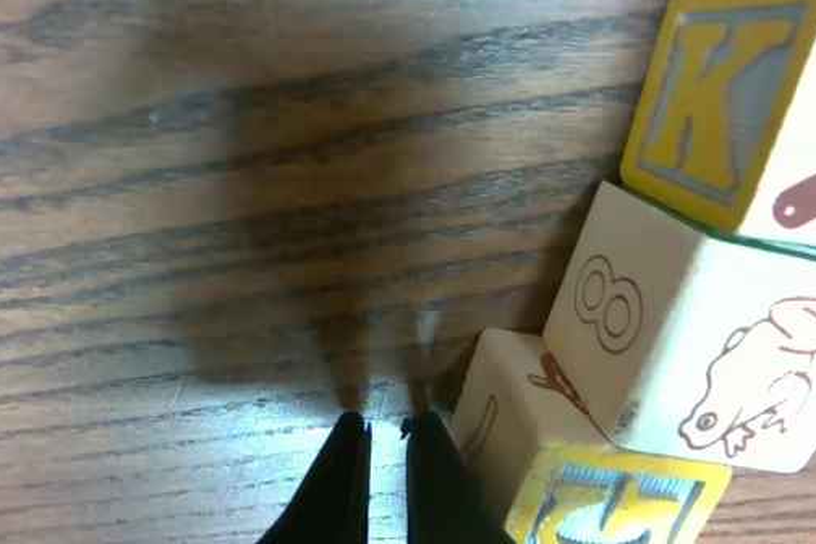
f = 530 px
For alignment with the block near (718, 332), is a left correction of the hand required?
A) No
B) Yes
A) No
